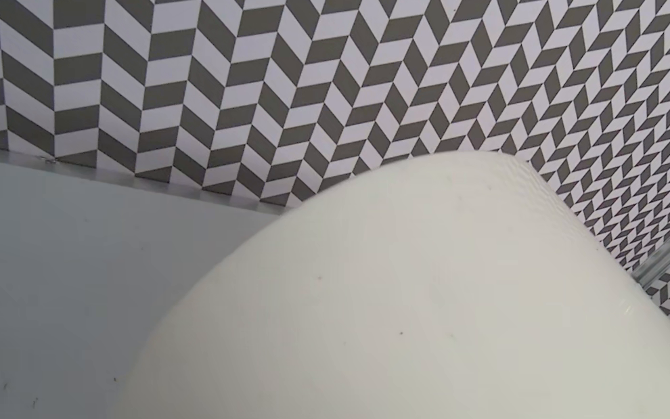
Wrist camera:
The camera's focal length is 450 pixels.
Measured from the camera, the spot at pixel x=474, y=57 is 44.5 centimeters away.
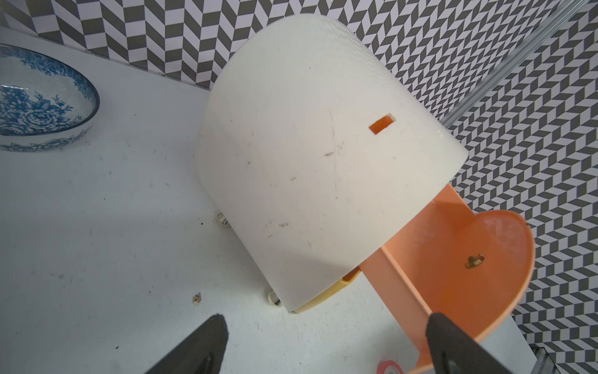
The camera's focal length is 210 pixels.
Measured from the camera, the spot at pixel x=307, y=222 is 14.3 centimeters away.
